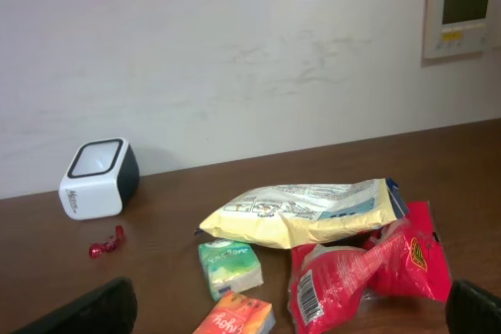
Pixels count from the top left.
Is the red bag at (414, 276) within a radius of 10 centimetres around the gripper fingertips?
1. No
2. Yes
1
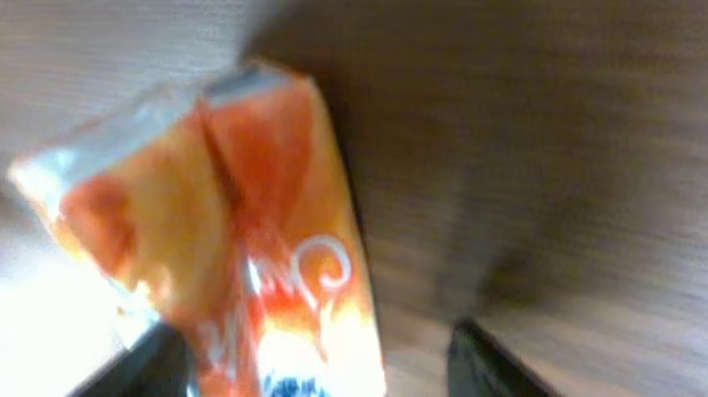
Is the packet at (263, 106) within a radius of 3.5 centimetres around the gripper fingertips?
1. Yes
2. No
2
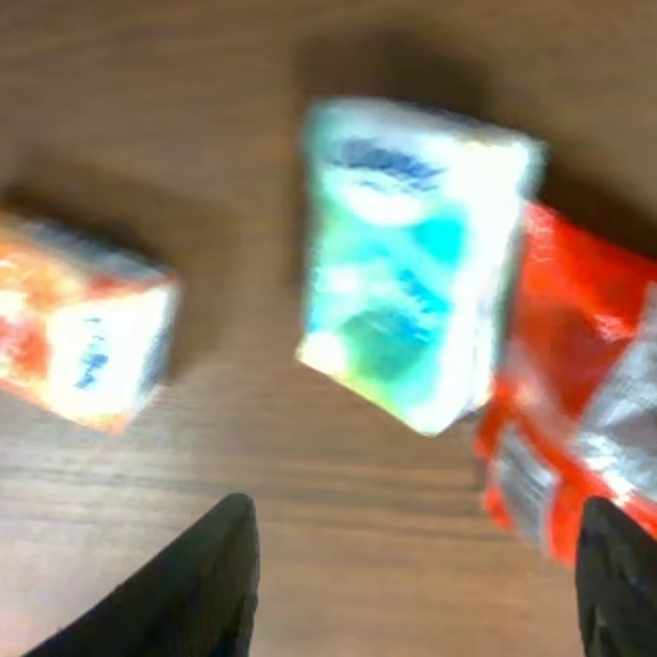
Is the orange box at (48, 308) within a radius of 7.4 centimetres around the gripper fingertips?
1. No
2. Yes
1
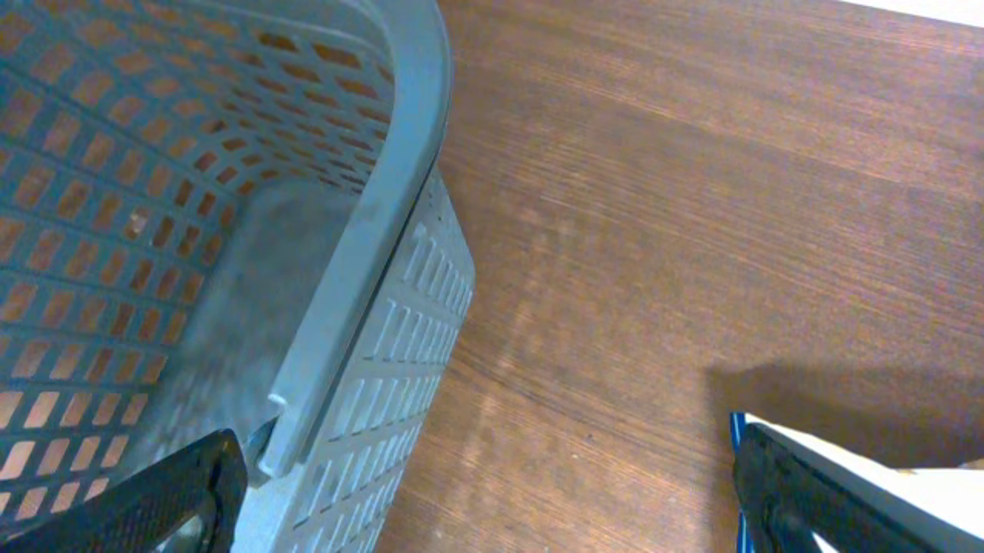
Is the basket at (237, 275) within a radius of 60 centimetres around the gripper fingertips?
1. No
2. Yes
2
